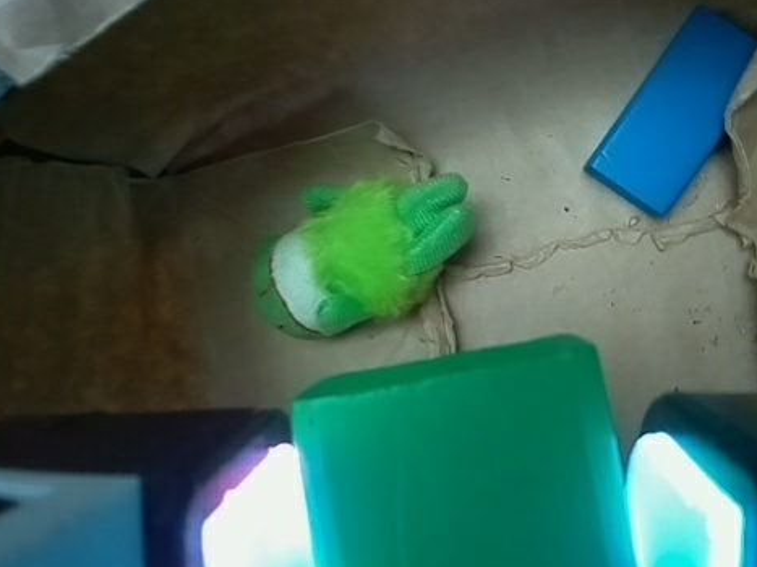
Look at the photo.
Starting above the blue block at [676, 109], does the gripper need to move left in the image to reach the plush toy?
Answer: yes
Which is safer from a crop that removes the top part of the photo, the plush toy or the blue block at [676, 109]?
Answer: the plush toy
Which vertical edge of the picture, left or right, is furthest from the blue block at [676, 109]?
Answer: left
